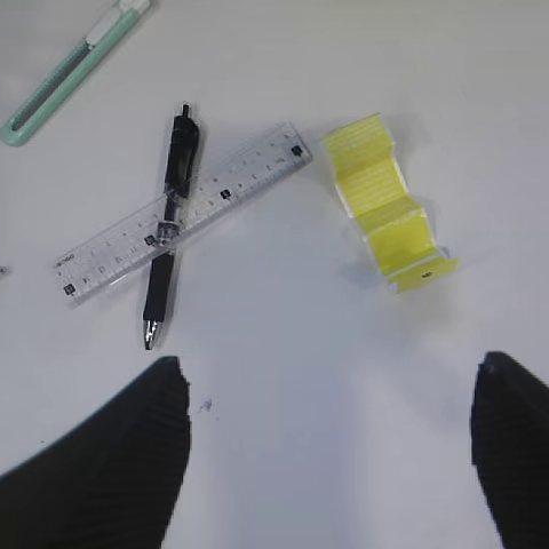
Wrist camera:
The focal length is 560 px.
Operator: Compute the x-y correction (gripper frame, no approach) needed to point the gripper at the mint knife located at 66,74.
A) left by 0.159 m / up by 0.028 m
B) right by 0.159 m / down by 0.028 m
C) left by 0.159 m / down by 0.028 m
D) right by 0.159 m / up by 0.028 m
Robot: A)
Operator: Sideways move to line up with the yellow waste paper located at 388,212, please.
A) right by 0.039 m
B) left by 0.039 m
Robot: A)
Operator: State the distance between the gripper fingertips and the pen located at 167,229.
A) 0.354 m
B) 0.226 m
C) 0.555 m
Robot: B)
Operator: How far must the jaws travel forward to reach the level of the yellow waste paper located at 388,212?
A) 0.326 m
B) 0.199 m
Robot: B)
Operator: lateral offset of the ruler located at 227,190 from the end effector's fingertips.
A) left by 0.054 m
B) right by 0.054 m
Robot: A)
